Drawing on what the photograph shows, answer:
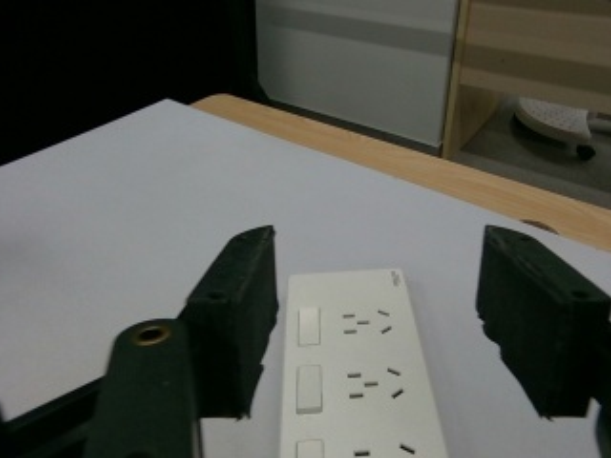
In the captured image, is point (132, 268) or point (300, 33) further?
point (300, 33)

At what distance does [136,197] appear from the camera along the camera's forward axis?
453 mm

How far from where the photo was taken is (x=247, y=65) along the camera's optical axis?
69.04 inches

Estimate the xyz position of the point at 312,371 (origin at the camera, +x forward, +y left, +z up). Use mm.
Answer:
(245, -5, -84)

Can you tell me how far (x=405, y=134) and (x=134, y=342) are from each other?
166.3 centimetres

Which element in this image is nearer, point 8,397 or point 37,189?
point 8,397

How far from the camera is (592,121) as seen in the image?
1.766 metres

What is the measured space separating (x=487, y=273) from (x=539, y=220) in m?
0.364

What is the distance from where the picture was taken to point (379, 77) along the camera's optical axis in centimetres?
156.0

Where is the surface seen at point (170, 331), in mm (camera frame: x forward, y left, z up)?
(69, 22, -17)

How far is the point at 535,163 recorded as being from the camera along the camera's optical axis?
61.10 inches

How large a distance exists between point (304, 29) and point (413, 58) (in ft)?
1.554

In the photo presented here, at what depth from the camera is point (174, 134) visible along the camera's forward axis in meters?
0.565

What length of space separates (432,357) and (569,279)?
219 millimetres

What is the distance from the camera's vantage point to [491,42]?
1.280 metres

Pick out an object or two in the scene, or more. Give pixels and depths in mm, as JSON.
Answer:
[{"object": "strip", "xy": [356, 380], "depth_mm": 238}]

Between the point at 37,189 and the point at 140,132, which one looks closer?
the point at 37,189

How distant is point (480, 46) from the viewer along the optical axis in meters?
1.306
